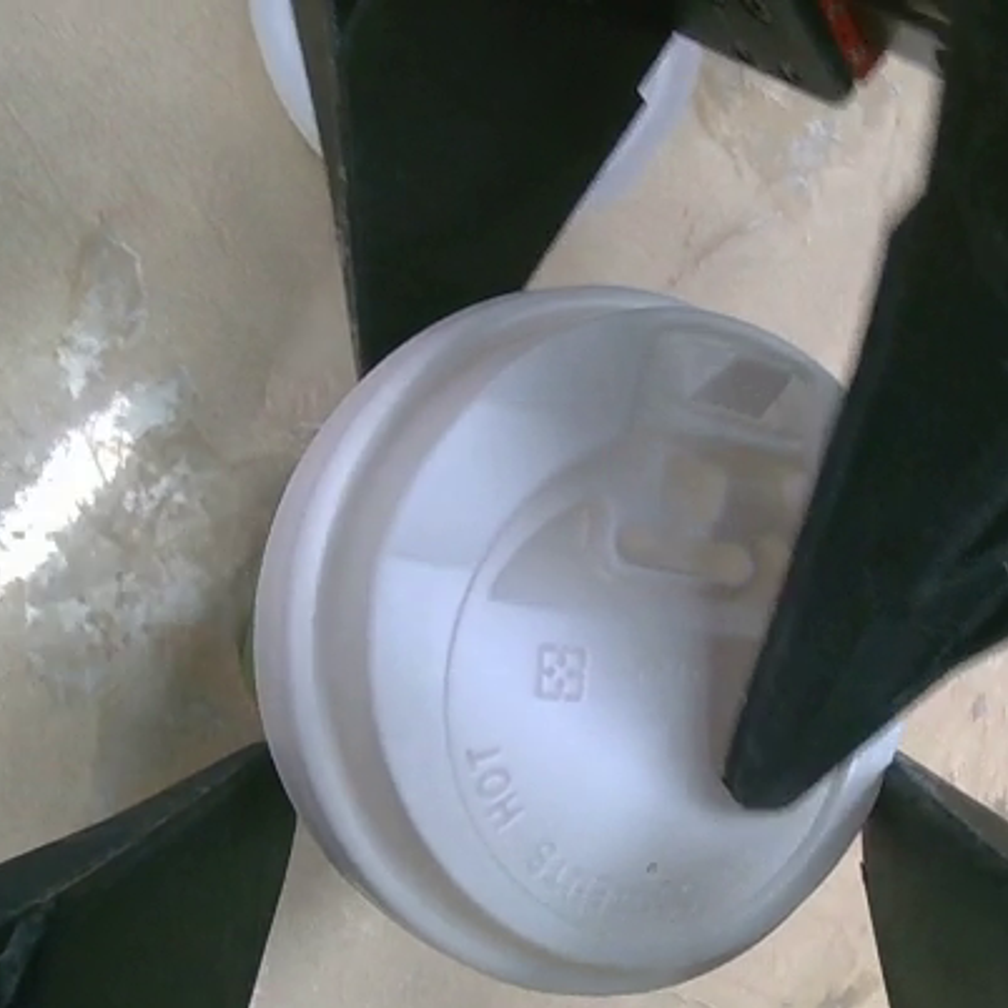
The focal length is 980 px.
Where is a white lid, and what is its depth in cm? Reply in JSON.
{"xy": [537, 527], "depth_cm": 10.0}
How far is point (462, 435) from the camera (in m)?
0.096
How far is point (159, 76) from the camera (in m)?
0.184
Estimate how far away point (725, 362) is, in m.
0.112
